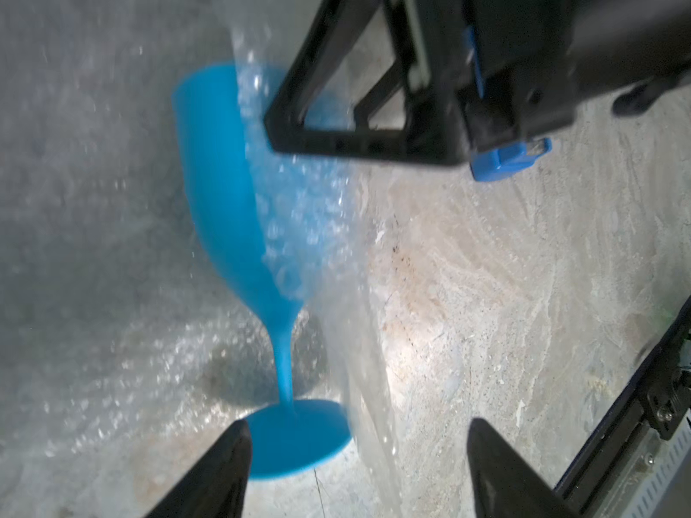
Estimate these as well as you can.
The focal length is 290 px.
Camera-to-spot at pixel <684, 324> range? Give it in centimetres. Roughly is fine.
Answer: 34 centimetres
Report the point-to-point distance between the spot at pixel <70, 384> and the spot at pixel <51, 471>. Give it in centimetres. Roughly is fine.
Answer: 4 centimetres
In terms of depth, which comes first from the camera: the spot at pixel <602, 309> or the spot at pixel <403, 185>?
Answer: The spot at pixel <403, 185>
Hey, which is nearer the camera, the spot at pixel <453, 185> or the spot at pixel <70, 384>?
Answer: The spot at pixel <70, 384>
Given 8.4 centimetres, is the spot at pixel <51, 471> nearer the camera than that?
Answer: No
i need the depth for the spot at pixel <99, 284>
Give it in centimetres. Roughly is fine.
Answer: 17 centimetres
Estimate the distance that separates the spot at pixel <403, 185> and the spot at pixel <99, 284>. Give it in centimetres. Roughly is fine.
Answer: 21 centimetres
